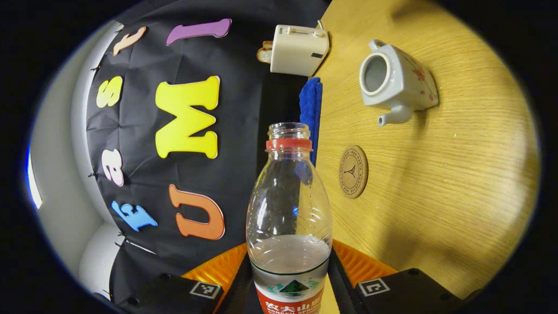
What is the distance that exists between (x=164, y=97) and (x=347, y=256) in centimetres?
78.2

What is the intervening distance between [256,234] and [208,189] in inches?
23.64

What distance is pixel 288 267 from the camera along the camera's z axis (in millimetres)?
79

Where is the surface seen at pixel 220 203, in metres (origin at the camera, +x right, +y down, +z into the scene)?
(-0.238, 0.207, 0.626)

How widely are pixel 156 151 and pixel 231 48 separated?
555 mm

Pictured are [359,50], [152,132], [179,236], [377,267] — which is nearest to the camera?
[377,267]

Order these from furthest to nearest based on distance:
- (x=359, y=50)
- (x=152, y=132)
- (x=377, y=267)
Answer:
(x=152, y=132), (x=359, y=50), (x=377, y=267)

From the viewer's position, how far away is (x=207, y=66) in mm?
520

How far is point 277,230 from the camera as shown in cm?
8.7

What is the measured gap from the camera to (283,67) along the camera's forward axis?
1.599 feet

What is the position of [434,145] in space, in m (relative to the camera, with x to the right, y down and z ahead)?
(0.140, -0.017, 0.106)

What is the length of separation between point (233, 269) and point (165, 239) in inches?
36.06

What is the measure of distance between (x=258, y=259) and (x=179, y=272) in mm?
946

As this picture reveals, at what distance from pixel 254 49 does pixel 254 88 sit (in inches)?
7.44

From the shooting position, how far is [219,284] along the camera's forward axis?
6.4 cm

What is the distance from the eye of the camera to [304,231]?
87 mm

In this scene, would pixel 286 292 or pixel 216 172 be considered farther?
pixel 216 172

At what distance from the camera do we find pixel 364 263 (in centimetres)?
7.9

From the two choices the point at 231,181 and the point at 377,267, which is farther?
the point at 231,181

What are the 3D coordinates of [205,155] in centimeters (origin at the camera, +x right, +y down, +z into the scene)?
(-27.8, -1.2, 59.8)

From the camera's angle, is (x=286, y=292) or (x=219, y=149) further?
(x=219, y=149)

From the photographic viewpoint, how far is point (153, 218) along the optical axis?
652mm

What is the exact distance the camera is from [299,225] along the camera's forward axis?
87 millimetres
